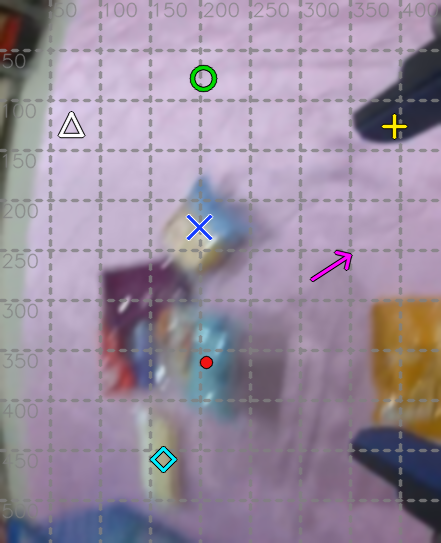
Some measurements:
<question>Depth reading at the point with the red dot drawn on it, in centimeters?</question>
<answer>28.4 centimeters, roughly.</answer>
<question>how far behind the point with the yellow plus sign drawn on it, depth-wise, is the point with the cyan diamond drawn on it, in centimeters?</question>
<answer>23.7 centimeters.</answer>
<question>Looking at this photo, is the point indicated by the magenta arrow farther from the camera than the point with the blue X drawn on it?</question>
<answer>Nope.</answer>
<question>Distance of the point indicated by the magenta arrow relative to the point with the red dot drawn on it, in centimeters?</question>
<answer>Approximately 11.9 centimeters.</answer>
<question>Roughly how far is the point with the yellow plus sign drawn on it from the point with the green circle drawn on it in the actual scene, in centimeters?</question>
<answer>It's about 27.9 centimeters.</answer>
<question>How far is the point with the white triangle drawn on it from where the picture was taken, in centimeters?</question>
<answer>45.8 centimeters from the camera.</answer>
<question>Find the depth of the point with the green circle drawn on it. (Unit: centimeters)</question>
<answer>About 33.9 centimeters.</answer>
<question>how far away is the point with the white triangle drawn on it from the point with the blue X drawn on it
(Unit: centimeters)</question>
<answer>It's about 26.5 centimeters.</answer>
